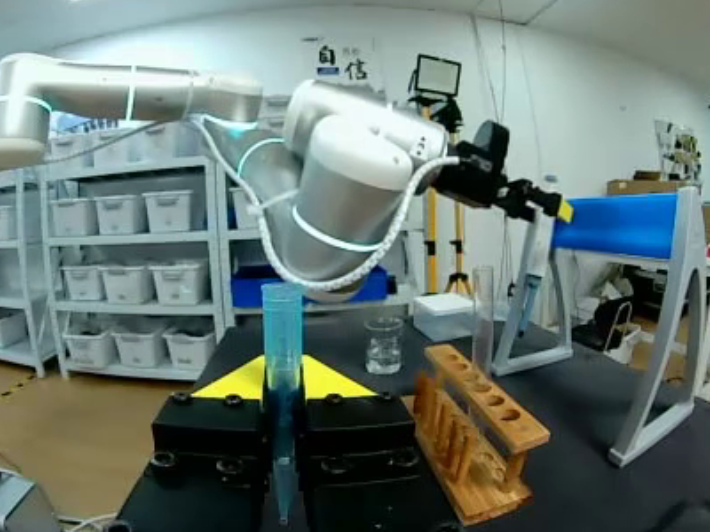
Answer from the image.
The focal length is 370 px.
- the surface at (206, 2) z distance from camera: 2.039 m.
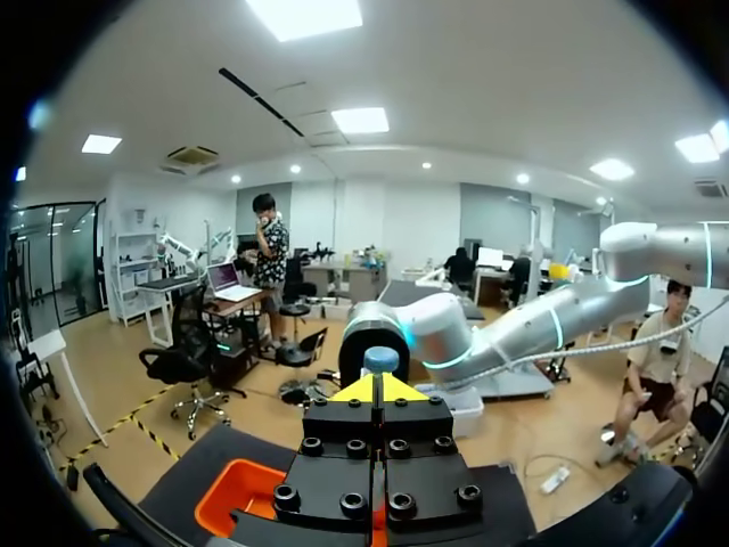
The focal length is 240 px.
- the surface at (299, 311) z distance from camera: 2.254 m.
